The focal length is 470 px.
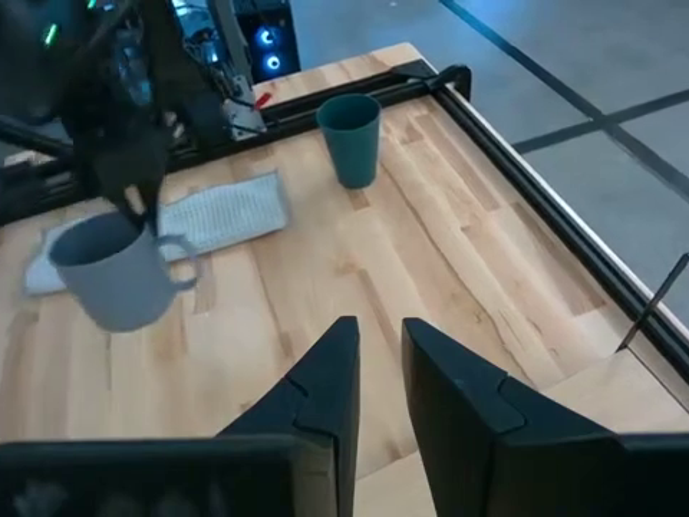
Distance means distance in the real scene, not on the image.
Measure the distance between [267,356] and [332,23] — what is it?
9.436 feet

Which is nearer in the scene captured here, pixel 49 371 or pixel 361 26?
pixel 49 371

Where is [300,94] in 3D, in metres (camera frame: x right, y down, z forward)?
(-0.076, -0.286, 0.812)

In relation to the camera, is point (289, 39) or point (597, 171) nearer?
point (597, 171)

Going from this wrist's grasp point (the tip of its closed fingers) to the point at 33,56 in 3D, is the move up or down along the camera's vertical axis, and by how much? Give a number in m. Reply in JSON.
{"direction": "up", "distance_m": 0.131}

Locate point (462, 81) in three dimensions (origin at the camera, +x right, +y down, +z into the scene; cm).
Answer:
(19.4, -29.1, 76.4)

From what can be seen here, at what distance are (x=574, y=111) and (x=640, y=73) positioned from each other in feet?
1.467

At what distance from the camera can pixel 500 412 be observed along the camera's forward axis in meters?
0.065

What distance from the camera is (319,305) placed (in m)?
0.540

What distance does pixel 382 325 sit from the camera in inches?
20.19

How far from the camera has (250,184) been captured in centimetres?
66.4

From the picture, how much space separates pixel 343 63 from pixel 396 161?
292 mm

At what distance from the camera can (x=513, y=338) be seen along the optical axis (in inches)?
19.04

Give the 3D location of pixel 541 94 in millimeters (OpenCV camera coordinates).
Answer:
(921, -767, 2163)

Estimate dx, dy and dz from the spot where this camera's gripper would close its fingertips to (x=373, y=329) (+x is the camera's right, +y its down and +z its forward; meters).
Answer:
(0.021, 0.059, 0.402)

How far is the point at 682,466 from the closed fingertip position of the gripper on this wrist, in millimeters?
75

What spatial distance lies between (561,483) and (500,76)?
100.47 inches

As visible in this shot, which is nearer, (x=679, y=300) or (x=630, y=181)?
(x=679, y=300)

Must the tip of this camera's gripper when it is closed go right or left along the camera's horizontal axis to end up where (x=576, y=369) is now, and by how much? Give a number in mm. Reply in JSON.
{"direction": "right", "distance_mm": 216}

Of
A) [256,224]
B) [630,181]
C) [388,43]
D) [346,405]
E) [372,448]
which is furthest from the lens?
[388,43]

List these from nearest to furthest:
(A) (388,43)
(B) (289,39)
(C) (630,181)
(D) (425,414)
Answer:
(D) (425,414)
(C) (630,181)
(B) (289,39)
(A) (388,43)

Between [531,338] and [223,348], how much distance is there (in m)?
0.330

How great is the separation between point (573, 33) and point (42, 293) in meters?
2.772

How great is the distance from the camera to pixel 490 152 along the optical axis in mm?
661

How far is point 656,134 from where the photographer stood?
1.891m

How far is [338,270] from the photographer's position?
22.40 inches

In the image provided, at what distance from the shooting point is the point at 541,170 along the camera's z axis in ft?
6.047
